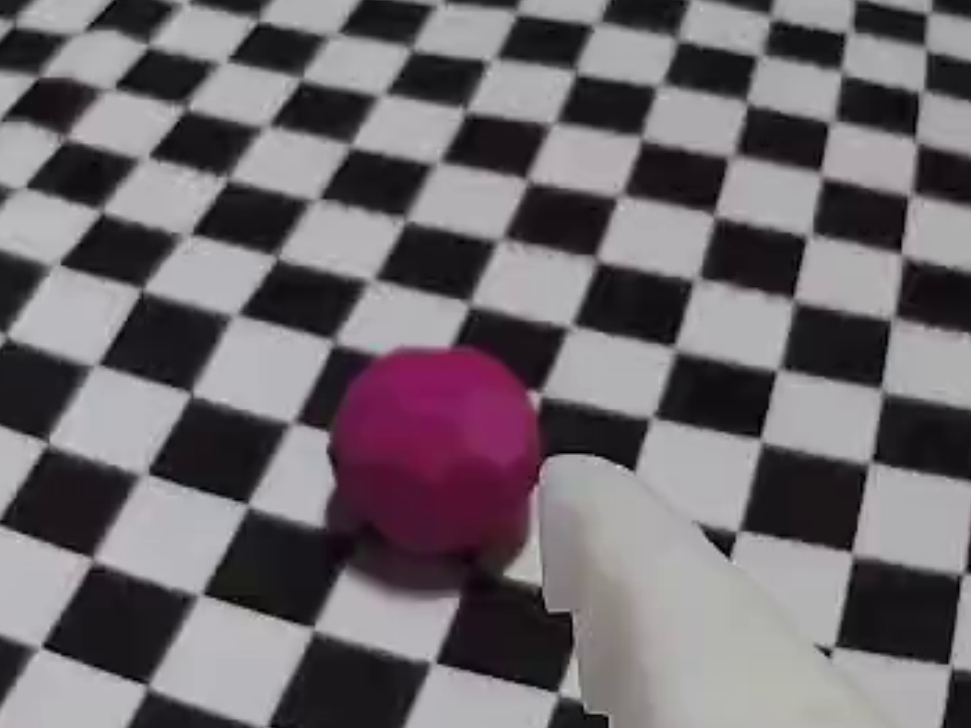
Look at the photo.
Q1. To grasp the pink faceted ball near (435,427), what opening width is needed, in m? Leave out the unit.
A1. 0.032

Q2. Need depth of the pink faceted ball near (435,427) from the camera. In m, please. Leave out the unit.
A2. 0.227

